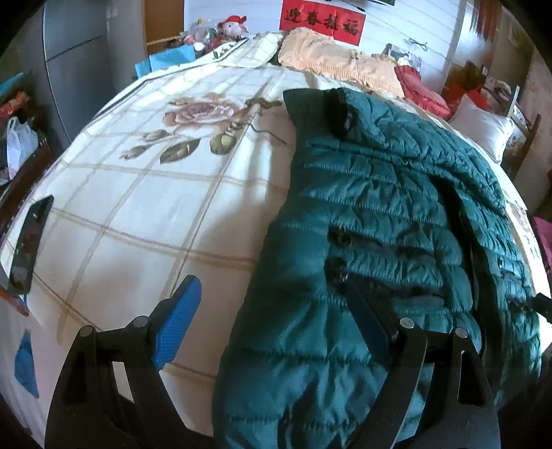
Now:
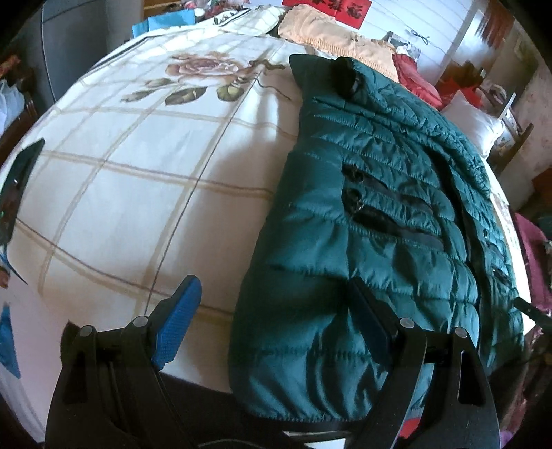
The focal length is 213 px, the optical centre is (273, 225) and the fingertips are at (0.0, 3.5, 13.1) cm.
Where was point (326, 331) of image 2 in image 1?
[297, 402]
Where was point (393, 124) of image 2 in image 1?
[394, 158]
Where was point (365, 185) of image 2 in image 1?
[354, 247]
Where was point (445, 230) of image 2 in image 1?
[448, 281]
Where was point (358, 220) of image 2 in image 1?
[343, 291]
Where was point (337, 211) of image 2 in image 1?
[317, 287]
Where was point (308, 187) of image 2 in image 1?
[284, 265]
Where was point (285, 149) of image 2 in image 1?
[274, 209]
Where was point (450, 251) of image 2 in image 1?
[452, 304]
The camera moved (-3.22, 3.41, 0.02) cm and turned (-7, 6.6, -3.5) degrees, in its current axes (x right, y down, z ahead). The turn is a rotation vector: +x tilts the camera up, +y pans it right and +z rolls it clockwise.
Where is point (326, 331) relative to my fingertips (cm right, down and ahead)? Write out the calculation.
In image 1: (297, 402)
Lens distortion: large, but it has little effect on this depth
Corrected for the turn = (297, 402) rotated by (7, -6.6, 3.5) degrees = (262, 362)
Disparity in x = 262 − 326 = -64 px
Pixels from centre = 262 − 273 = -11 px
Depth = (focal length × move right − pixels from centre × move ahead) ÷ disparity = (213 × (-3.22) − (-11) × 0.02) ÷ (-64) = (-685.86 − (-0.22)) ÷ (-64) = -685.64 ÷ (-64) = 10.7 cm
Right of the camera ≈ 3.0 cm
Down from the camera ≈ 5.9 cm
Offset = (right, down, depth) − fingertips = (3.0, 5.9, 10.7) − (0.0, 3.5, 13.1) = (3.0, 2.4, -2.4) cm
Between the fingers? maybe
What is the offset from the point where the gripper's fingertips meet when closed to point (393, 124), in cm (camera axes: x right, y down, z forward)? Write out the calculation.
In image 1: (394, 158)
Lens distortion: too large to triangulate
Depth by eye ≈ 23.5 cm
Right of the camera ≈ 16.6 cm
Down from the camera ≈ -14.0 cm
Offset = (right, down, depth) − fingertips = (16.6, -14.0, 23.5) − (0.0, 3.5, 13.1) = (16.6, -17.5, 10.4) cm
Between the fingers? no
